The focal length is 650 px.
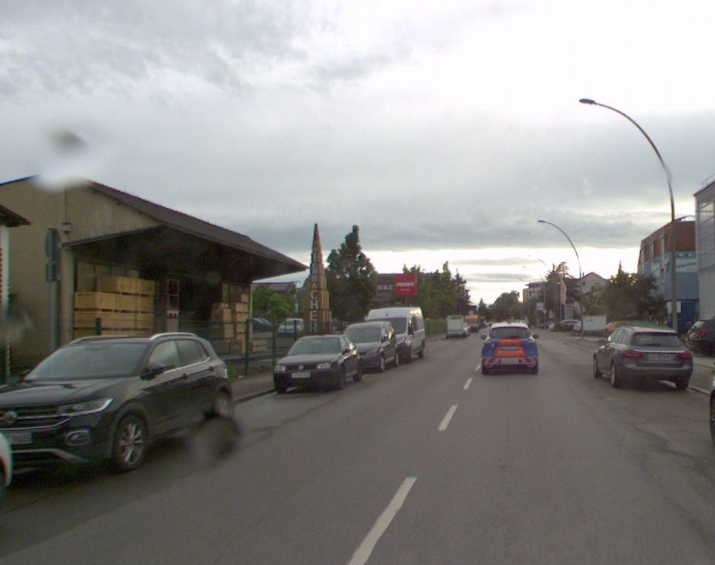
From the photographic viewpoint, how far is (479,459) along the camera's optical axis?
7.15m

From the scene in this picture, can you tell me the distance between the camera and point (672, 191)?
75.8ft

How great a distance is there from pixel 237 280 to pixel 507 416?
33756mm

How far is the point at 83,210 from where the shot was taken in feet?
90.2

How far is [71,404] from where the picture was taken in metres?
7.87

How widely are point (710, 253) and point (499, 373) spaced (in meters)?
41.1

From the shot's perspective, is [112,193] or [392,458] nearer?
[392,458]

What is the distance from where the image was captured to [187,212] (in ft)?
122

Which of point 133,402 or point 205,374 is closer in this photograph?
point 133,402

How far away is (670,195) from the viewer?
22962mm

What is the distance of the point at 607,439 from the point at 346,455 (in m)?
3.33

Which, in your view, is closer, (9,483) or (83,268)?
(9,483)

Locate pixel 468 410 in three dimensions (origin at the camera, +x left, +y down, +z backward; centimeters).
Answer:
(-198, 220, -1111)

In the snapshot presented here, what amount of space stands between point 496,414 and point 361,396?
517cm

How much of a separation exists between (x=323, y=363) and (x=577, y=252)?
40.4m

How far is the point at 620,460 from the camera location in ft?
21.9

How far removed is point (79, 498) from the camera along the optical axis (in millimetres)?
6985

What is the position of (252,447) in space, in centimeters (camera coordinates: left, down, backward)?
(130, 220, -920)

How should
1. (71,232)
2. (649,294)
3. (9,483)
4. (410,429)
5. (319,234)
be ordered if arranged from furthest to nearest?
(649,294) → (319,234) → (71,232) → (410,429) → (9,483)

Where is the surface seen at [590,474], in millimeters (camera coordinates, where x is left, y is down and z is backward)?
(-2299, 1869, -6009)

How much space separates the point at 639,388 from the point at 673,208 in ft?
39.2

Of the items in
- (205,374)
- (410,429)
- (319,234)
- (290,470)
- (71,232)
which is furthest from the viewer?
(319,234)

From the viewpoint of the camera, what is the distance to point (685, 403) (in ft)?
36.6
